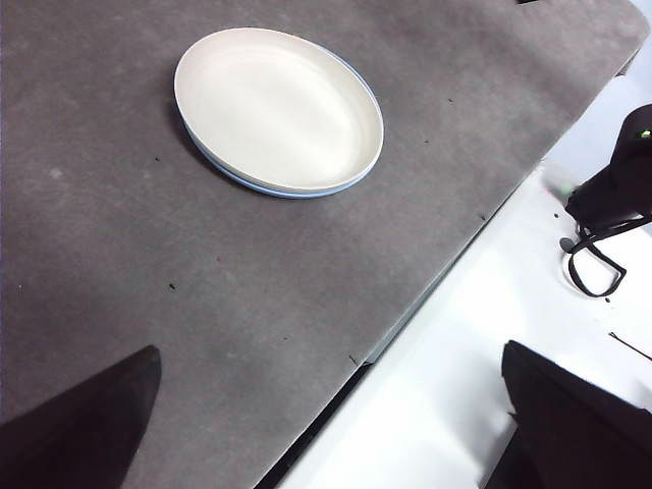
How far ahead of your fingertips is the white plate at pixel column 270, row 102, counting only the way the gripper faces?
Around 15.2 inches forward.

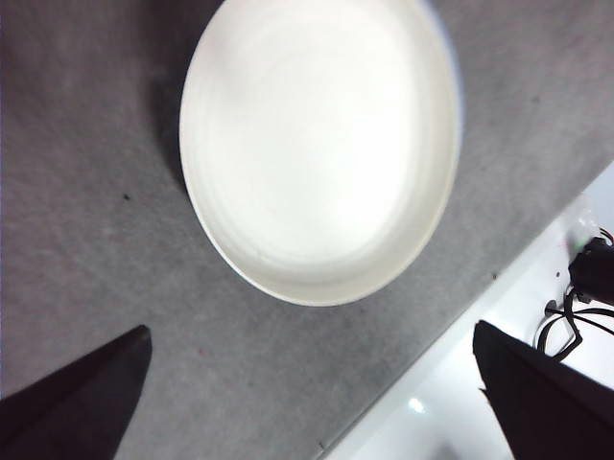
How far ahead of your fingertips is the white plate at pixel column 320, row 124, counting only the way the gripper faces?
Around 7.3 inches forward.

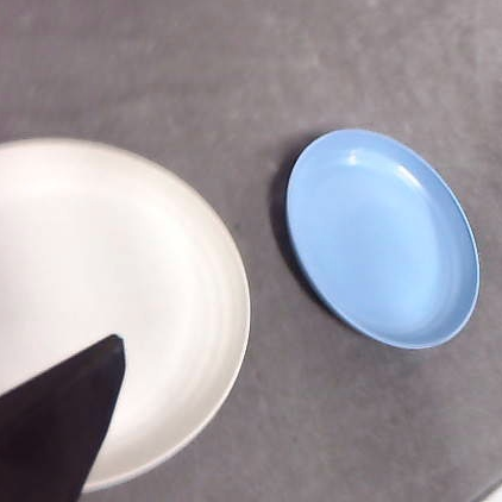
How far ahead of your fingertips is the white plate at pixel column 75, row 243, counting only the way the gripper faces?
Around 8.1 inches forward.

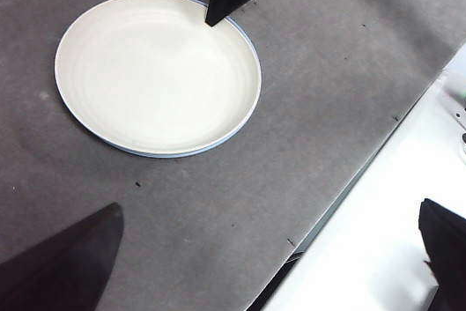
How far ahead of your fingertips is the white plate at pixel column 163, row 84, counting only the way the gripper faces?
Around 12.8 inches forward.

